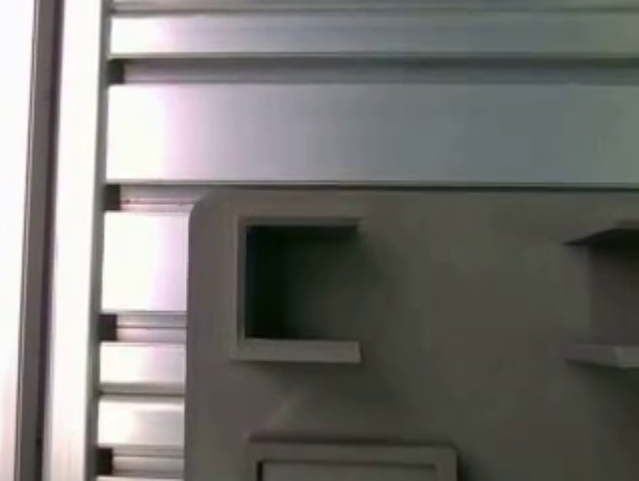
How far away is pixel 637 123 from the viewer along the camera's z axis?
0.792 ft

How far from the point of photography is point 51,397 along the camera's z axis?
228 mm

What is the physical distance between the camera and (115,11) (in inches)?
9.44

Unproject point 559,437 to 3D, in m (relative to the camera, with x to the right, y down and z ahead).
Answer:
(0.066, 0.055, 0.227)

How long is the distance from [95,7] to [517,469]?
18.4 cm

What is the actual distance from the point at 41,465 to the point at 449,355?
0.12m

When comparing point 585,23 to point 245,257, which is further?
point 585,23

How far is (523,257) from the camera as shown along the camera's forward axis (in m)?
0.23

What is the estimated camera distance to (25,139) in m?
0.23

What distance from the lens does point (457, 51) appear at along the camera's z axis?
0.793ft

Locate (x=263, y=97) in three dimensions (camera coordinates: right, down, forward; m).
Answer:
(-0.017, -0.043, 0.238)

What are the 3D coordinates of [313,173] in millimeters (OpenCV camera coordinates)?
(-2, -20, 236)

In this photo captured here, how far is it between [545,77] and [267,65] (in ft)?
0.27

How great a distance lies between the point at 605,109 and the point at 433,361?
9.1 cm

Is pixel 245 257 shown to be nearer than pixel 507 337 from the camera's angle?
Yes

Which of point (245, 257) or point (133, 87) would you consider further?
point (133, 87)

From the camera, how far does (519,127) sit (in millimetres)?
240

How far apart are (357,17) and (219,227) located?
0.251 feet

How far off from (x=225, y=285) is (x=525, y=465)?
0.333ft

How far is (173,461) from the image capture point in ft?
0.75

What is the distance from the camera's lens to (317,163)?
236 millimetres
